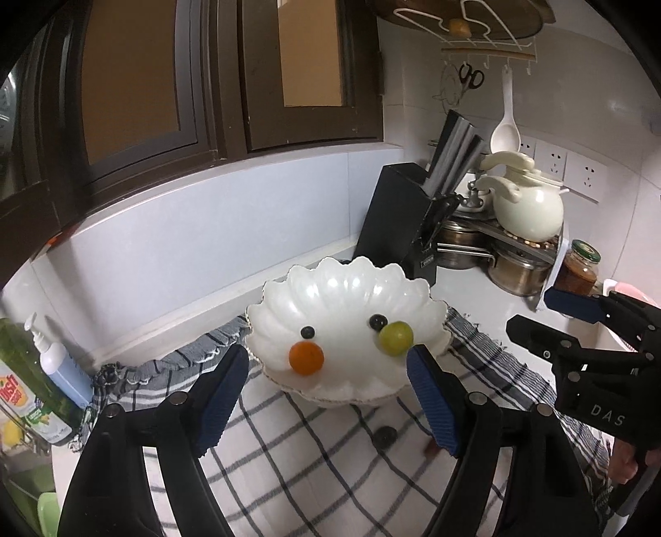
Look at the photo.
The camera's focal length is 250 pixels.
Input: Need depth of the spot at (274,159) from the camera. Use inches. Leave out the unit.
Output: 15.3
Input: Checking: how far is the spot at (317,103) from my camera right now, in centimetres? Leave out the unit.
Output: 43.8
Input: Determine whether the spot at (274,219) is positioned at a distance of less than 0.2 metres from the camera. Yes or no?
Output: No.
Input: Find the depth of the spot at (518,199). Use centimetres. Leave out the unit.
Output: 29.0
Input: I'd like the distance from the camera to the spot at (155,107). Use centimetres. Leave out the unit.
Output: 30.3
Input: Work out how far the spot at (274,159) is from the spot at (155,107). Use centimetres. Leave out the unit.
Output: 26.9
